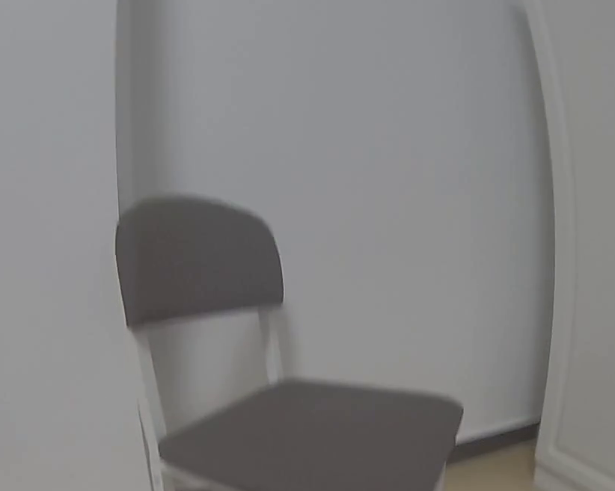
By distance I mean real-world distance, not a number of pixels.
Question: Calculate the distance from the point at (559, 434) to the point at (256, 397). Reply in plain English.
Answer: ~88.7 cm

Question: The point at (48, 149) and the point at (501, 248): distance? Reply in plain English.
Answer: About 121.1 cm apart.

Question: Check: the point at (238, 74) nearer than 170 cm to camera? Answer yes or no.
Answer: yes

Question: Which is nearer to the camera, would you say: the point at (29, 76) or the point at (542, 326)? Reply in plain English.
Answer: The point at (29, 76) is nearer.

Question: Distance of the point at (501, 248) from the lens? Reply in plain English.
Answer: 118.1 cm, roughly.

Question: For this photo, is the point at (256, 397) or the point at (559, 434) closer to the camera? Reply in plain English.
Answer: The point at (256, 397).

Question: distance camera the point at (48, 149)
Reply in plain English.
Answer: About 56.2 cm from the camera.

